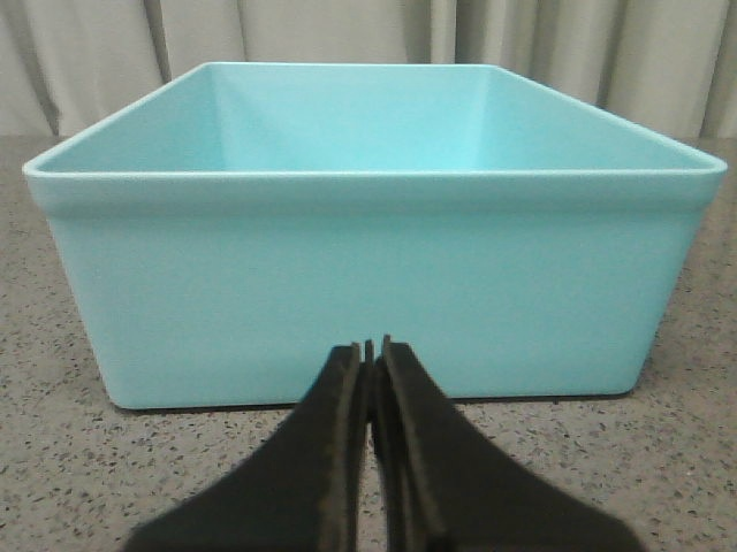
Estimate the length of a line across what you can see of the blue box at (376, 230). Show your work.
True size ≈ 22.2 cm
Endpoints: (55, 240), (700, 220)
Size in pixels = √((700 − 55)² + (240 − 220)²) = 645 px
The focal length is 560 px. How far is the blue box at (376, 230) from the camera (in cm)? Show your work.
Depth = focal length × true size ÷ size in pixels = 560 × 22.2 ÷ 645 = 19.3 cm
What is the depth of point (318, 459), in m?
0.07
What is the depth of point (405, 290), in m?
0.21
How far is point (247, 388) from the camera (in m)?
0.22
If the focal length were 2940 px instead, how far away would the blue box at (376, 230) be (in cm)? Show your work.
Depth = focal length × true size ÷ size in pixels = 2940 × 22.2 ÷ 645 = 101.2 cm
